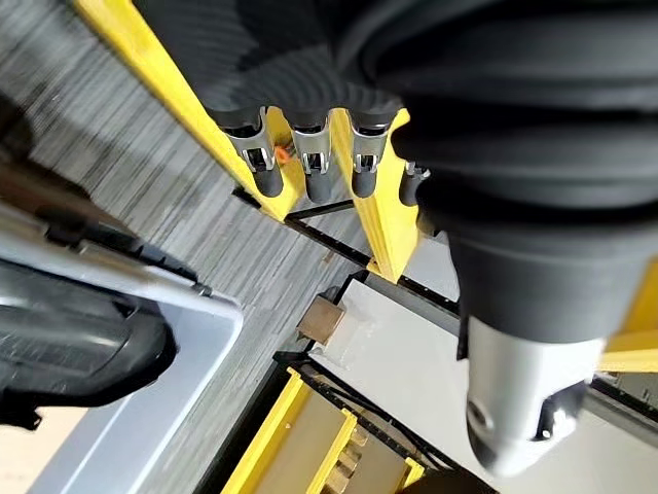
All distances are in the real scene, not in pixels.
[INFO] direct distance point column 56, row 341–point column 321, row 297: 117.7cm
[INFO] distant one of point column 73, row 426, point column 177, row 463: point column 177, row 463
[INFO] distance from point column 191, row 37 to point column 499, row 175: 7.1cm
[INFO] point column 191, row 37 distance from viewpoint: 7.1cm
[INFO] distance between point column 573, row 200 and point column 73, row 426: 49.4cm
